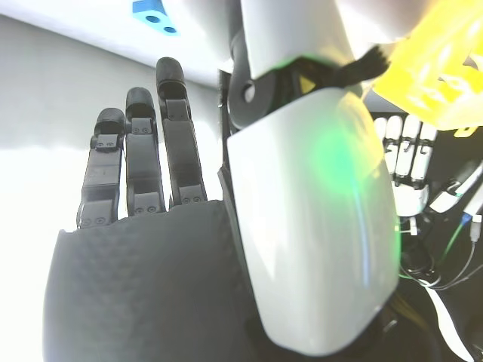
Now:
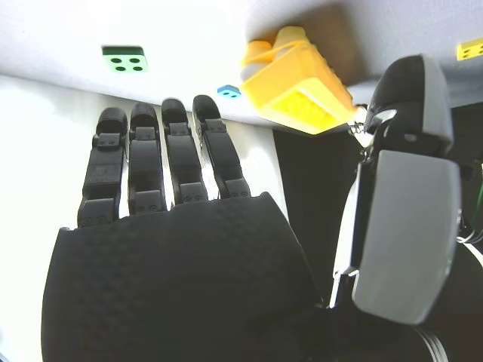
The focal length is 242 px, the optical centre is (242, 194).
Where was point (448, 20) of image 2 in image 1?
out of view
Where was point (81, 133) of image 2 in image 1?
out of view
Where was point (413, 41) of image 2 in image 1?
out of view
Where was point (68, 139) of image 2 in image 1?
out of view
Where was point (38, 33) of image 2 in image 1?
out of view
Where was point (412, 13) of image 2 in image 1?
out of view
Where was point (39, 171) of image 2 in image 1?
out of view
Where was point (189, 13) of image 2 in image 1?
out of view
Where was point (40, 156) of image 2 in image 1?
out of view
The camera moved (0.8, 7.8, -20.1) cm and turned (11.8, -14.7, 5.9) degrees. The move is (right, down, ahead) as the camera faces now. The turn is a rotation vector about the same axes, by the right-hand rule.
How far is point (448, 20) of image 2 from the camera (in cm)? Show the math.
Match in image 1: out of view, so can't triangulate
Depth by eye ~ 25.9 cm
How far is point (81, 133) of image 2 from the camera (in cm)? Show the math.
Match in image 1: out of view, so can't triangulate
Depth by eye ~ 36.3 cm
